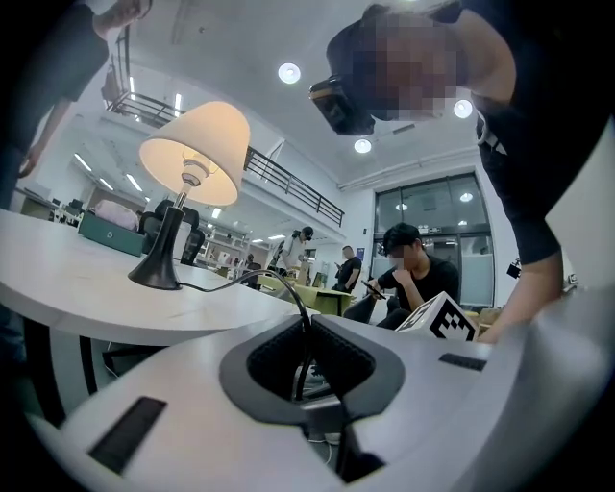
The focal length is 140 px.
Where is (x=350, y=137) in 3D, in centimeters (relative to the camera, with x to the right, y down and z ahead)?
(130.3, -336.9, 380.7)

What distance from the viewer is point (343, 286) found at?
2533 mm

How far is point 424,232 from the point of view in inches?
134.48

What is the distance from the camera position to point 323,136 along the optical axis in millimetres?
3924

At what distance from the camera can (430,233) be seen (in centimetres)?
326.6

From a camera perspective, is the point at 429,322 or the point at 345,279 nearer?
the point at 429,322

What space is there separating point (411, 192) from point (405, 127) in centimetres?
206.7

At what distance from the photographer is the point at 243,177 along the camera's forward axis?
9.537ft

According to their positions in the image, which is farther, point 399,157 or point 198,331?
point 399,157

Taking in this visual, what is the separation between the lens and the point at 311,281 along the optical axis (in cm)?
173.2

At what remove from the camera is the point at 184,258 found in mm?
906

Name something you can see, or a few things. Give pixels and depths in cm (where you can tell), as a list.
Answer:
- cord (216,288)
- bench (66,288)
- lit lamp (189,158): 19.9 cm

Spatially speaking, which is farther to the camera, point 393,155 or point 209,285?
point 393,155

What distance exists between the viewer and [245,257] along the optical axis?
302.8 centimetres

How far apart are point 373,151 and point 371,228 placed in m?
2.551

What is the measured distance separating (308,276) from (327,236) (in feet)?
11.048

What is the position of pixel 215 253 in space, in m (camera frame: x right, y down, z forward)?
(-2.085, 0.162, 2.949)

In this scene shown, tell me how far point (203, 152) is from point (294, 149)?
5.010 metres
